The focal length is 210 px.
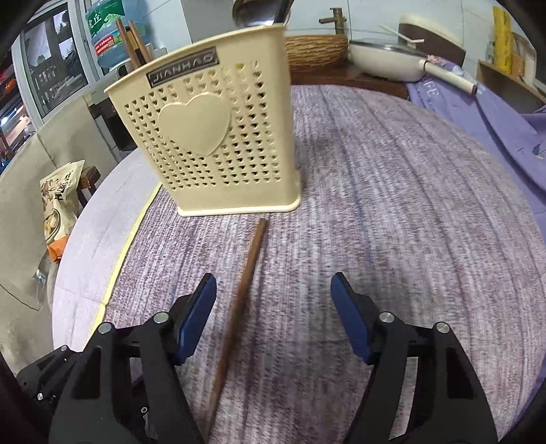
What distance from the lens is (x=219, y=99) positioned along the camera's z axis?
0.116 meters

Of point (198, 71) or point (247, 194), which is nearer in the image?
point (198, 71)

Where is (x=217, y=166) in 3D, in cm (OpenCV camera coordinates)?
(-4.5, -4.4, 16.3)

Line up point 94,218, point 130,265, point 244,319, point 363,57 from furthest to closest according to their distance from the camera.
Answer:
1. point 363,57
2. point 94,218
3. point 130,265
4. point 244,319

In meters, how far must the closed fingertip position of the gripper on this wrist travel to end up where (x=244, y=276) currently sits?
0.038

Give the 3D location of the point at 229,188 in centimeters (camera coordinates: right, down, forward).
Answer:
(-3.8, -2.9, 18.2)

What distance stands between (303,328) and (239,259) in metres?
0.076

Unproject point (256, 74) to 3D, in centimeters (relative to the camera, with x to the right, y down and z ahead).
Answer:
(-1.0, -8.7, 10.4)

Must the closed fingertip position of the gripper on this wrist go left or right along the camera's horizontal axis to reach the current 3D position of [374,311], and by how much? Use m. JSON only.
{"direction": "right", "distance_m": 0.042}

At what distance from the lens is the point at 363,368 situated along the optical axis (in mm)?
101

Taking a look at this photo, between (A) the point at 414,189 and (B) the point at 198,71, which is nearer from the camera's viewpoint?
(B) the point at 198,71

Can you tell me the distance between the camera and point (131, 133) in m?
0.134

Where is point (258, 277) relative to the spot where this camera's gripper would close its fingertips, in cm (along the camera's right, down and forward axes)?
(-1.2, 0.7, 2.8)

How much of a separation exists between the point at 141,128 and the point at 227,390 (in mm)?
202

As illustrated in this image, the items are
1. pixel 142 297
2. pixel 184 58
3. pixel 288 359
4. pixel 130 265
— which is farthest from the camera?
pixel 130 265

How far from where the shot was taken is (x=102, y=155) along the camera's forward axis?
786mm

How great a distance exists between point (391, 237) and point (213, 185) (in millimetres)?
162

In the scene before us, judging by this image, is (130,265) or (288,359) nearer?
(288,359)

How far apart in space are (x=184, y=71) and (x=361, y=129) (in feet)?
0.872

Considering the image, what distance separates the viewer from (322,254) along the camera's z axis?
0.529 feet

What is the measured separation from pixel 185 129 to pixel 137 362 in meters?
0.191

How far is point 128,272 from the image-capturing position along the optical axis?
17.8cm

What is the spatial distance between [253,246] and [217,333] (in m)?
0.076

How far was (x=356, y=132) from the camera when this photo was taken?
0.275 metres

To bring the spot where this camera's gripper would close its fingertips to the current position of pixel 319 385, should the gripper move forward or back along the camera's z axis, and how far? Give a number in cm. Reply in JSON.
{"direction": "back", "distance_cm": 3.0}

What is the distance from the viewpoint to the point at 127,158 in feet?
1.201

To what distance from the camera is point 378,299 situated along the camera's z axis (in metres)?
0.129
